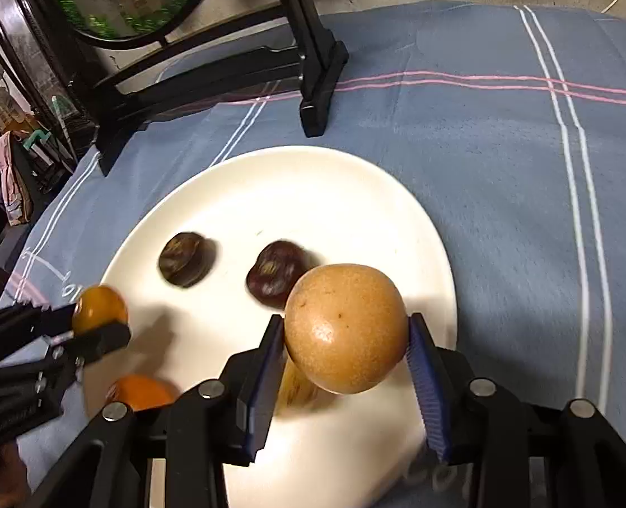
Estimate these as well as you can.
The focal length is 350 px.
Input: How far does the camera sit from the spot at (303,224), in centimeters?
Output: 23.1 cm
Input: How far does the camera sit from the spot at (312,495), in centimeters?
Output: 13.2 cm
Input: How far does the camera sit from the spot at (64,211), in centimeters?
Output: 41.3 cm
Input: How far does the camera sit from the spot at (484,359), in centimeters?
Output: 14.8 cm
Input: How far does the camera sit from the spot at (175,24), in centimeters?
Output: 28.9 cm
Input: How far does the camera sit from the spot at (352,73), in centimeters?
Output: 32.2 cm
